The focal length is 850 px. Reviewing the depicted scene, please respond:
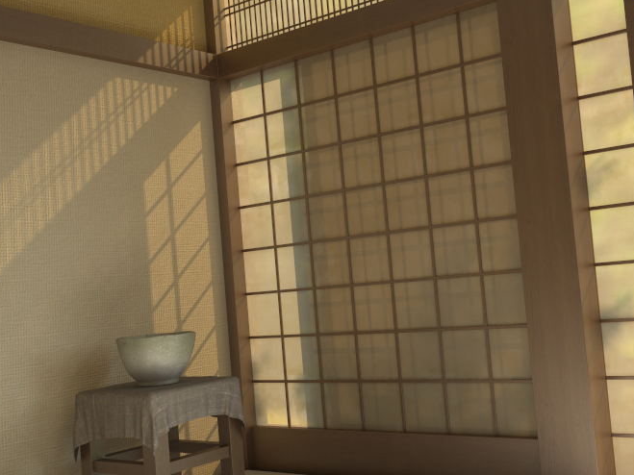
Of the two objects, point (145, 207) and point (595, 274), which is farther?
point (145, 207)

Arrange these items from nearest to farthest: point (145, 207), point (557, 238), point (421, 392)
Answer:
point (557, 238)
point (421, 392)
point (145, 207)

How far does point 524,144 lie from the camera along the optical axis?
373 cm

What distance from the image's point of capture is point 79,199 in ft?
13.8

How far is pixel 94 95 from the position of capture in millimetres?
4350

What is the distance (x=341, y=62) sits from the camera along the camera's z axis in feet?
14.7

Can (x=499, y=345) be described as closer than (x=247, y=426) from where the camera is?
Yes

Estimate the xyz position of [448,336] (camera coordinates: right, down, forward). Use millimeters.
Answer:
(635, 475, 4084)

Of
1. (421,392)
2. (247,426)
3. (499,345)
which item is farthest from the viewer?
(247,426)

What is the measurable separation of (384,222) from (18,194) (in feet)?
5.72

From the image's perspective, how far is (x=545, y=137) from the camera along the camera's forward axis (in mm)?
3667

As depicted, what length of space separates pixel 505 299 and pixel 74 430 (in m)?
2.04

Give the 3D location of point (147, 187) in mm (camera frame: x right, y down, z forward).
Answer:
(-892, -262, 4551)

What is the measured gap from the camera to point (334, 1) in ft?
14.8

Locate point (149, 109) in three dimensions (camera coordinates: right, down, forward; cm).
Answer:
(-89, -69, 462)

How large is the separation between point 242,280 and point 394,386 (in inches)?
45.4

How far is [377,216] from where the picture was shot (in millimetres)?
4347

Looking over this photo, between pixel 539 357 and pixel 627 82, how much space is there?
1.26 meters

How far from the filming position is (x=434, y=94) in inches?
163

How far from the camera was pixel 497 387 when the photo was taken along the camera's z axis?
12.9 ft

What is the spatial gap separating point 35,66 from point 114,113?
472 millimetres

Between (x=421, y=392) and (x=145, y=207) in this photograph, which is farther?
(x=145, y=207)

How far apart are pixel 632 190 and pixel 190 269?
7.75ft
